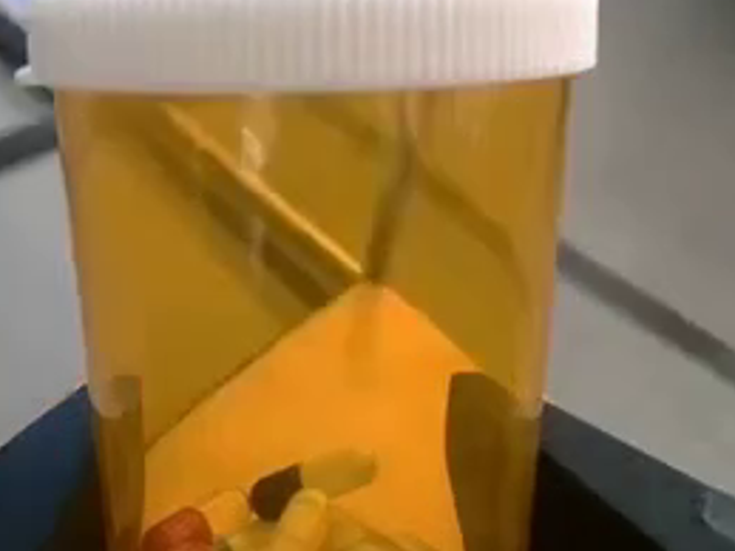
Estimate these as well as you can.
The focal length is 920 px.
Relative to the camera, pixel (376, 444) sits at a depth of 7.0 centimeters.
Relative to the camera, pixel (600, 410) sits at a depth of 156.2 centimeters.
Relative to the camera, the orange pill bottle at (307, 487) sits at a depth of 7.0 centimeters.
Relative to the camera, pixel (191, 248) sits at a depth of 6.4 centimeters.
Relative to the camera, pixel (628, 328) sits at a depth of 172.1 centimeters.
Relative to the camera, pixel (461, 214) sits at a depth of 6.7 centimeters.
